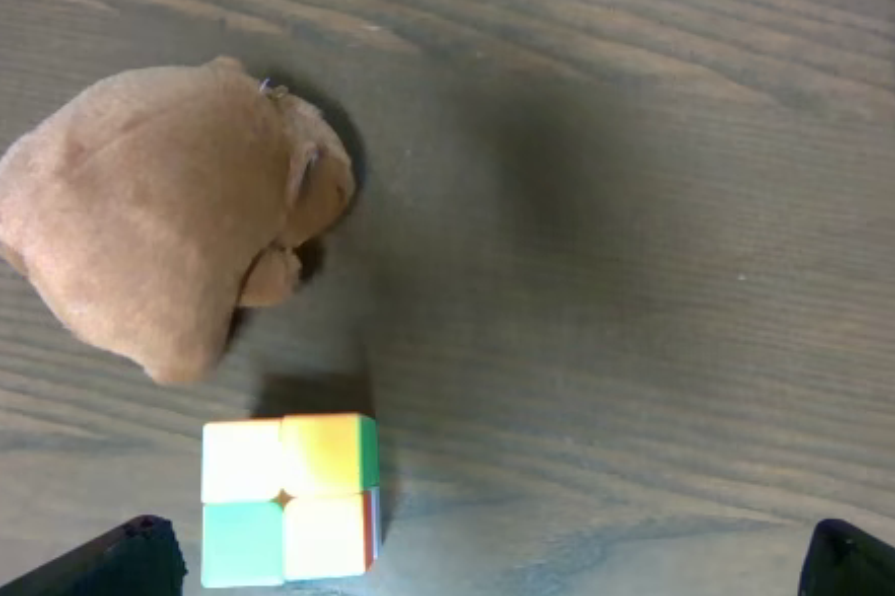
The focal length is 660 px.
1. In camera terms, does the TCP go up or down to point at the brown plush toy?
up
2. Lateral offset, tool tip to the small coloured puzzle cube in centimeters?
left by 5.9
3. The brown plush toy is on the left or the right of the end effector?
left
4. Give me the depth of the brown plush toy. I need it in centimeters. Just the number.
18.6
